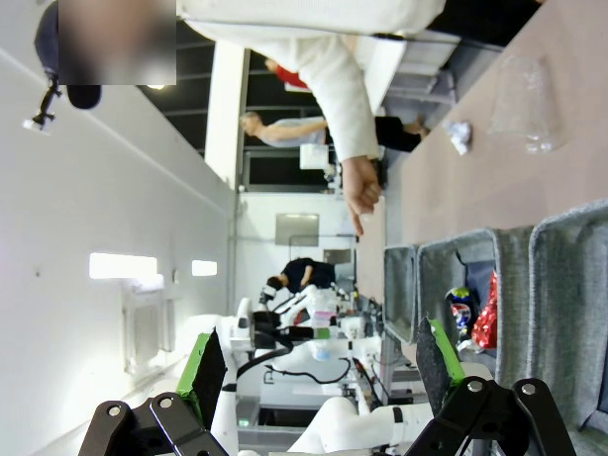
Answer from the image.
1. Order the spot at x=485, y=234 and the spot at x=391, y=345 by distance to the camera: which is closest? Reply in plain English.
In the comparison between the spot at x=485, y=234 and the spot at x=391, y=345, the closer to the camera is the spot at x=485, y=234.
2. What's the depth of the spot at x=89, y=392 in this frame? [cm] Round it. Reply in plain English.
In camera coordinates, the spot at x=89, y=392 has a depth of 194cm.
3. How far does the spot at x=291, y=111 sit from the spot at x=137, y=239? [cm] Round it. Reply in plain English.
The spot at x=137, y=239 and the spot at x=291, y=111 are 427cm apart.
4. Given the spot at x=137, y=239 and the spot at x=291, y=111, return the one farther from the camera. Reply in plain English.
For the spot at x=137, y=239 versus the spot at x=291, y=111, the deeper object is the spot at x=291, y=111.
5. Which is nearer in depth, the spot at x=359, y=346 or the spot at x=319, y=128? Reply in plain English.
In the depth comparison of the spot at x=359, y=346 and the spot at x=319, y=128, the closer one is the spot at x=359, y=346.
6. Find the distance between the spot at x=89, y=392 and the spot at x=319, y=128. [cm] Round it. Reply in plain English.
The spot at x=89, y=392 and the spot at x=319, y=128 sit about 273cm from each other.
